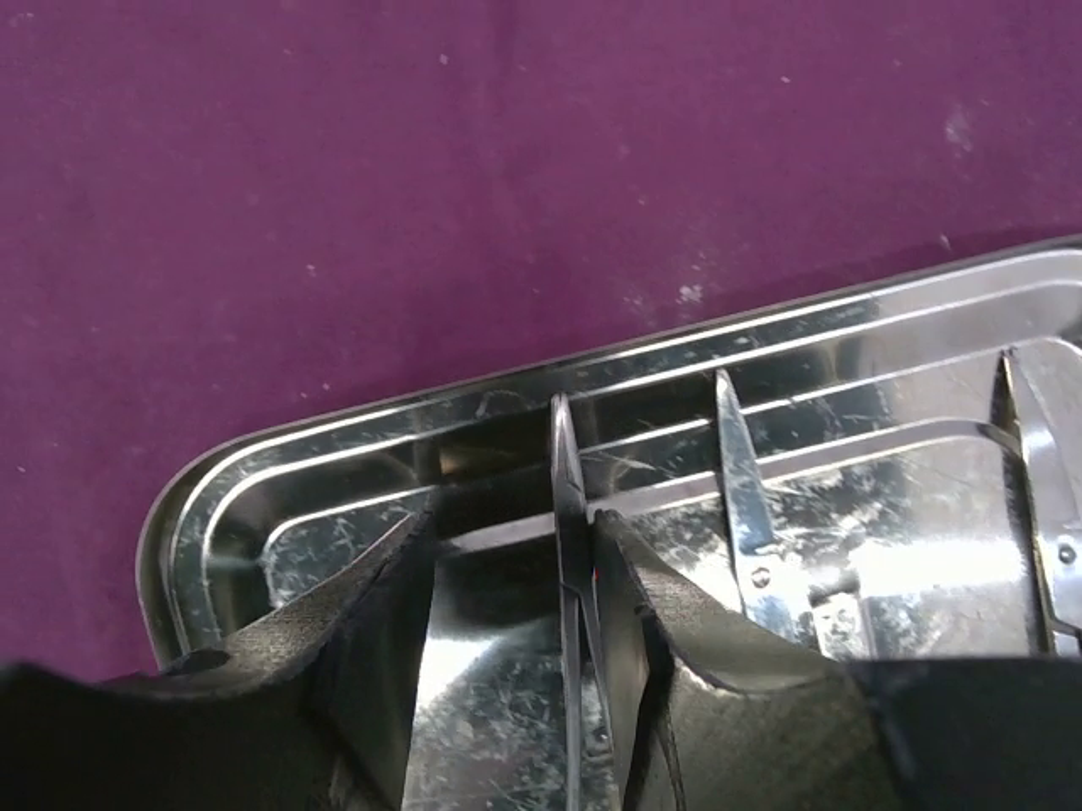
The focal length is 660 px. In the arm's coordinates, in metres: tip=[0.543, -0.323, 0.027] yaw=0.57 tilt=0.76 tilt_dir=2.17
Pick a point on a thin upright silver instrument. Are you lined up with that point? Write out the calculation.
Thin upright silver instrument: at (565, 492)
Going straight down, the gripper lands at: (516, 515)
Offset right in the image ≈ 0.011 m
Offset up in the image ≈ 0.006 m
Image right, in the arm's axes = (cos(yaw), sin(yaw)) = (cos(0.57), sin(0.57)) = (0.842, 0.540)
Image up, in the arm's axes = (-sin(yaw), cos(yaw)) = (-0.540, 0.842)
Move = offset right × image right + offset up × image up = 0.011 × (0.842, 0.540) + 0.006 × (-0.540, 0.842) = (0.006, 0.011) m
New position = tip + move = (0.543, -0.323) + (0.006, 0.011) = (0.549, -0.312) m
Length of the move = √(0.006² + 0.011²) = 0.013 m
Lined up (within 0.02 m)? 0.013 < 0.02, so yes
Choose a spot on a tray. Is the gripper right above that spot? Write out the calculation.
Tray: at (340, 441)
Going straight down, the gripper lands at: (516, 515)
Offset right in the image ≈ -0.040 m
Offset up in the image ≈ 0.017 m
Image right, in the arm's axes = (cos(yaw), sin(yaw)) = (cos(0.57), sin(0.57)) = (0.842, 0.540)
Image up, in the arm's axes = (-sin(yaw), cos(yaw)) = (-0.540, 0.842)
Move = offset right × image right + offset up × image up = -0.040 × (0.842, 0.540) + 0.017 × (-0.540, 0.842) = (-0.043, -0.007) m
New position = tip + move = (0.543, -0.323) + (-0.043, -0.007) = (0.500, -0.330) m
Length of the move = √((-0.043)² + (-0.007)²) = 0.044 m
Lined up (within 0.02 m)? 0.044 ≥ 0.02, so no
